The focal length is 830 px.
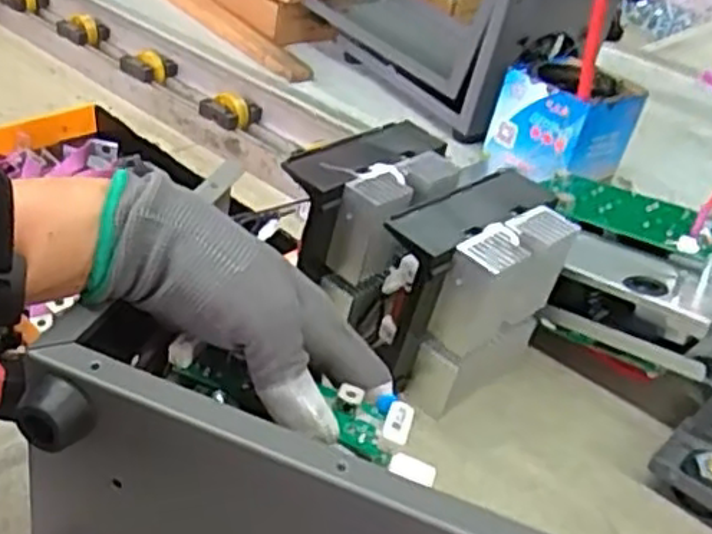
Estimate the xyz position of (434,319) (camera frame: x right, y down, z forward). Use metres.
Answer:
(0.046, 0.033, 0.538)

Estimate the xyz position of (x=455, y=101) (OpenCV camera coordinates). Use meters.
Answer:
(0.098, -0.171, 0.890)

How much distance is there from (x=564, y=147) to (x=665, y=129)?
26.7 centimetres

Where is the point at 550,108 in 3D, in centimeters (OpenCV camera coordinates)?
(16.8, -14.2, 78.7)

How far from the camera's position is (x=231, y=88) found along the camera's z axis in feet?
3.176

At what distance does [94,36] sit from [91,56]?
0.044m

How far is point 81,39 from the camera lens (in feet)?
3.472

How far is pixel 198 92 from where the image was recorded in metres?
0.986

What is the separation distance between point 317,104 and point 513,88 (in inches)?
9.28

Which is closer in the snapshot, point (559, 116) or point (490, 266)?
point (490, 266)

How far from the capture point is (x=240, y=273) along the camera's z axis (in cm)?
33.9

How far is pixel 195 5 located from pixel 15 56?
0.845ft

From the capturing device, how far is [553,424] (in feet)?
1.879

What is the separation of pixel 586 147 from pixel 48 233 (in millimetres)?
591

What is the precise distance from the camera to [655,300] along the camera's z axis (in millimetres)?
569

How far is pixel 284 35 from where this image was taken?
104.0 cm

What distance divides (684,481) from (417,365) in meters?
0.167

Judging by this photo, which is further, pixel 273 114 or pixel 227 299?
pixel 273 114

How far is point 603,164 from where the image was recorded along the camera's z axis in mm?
826

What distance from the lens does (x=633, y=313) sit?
60.7cm

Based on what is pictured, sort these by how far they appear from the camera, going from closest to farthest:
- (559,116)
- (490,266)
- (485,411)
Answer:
1. (490,266)
2. (485,411)
3. (559,116)

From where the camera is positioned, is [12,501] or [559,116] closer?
[12,501]

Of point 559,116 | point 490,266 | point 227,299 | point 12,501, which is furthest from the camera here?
point 559,116
